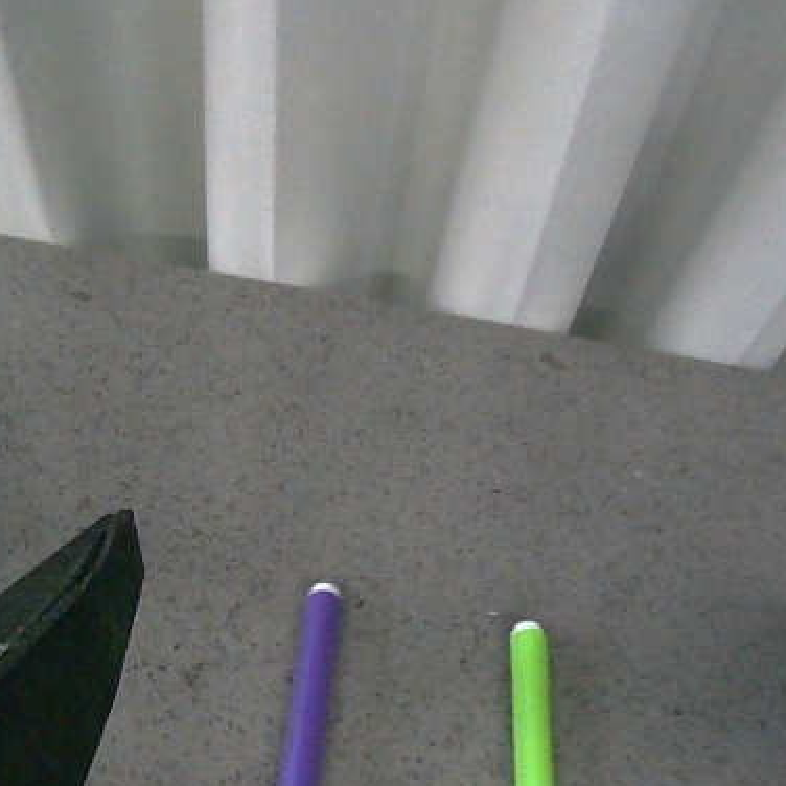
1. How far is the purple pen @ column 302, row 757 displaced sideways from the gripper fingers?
left 0.043 meters
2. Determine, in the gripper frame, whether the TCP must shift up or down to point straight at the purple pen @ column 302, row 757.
down
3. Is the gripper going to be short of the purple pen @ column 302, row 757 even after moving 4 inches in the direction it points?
yes
